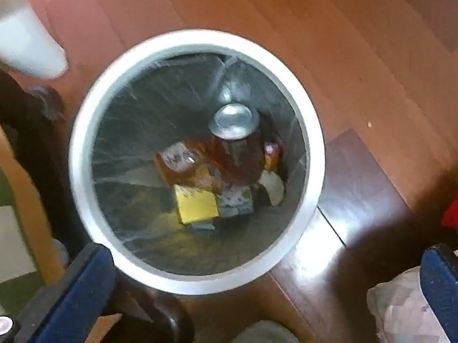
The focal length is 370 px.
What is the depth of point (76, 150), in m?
0.336
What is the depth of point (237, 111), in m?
0.454
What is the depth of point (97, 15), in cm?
67.3
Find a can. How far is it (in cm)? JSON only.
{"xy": [237, 139], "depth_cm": 44.2}
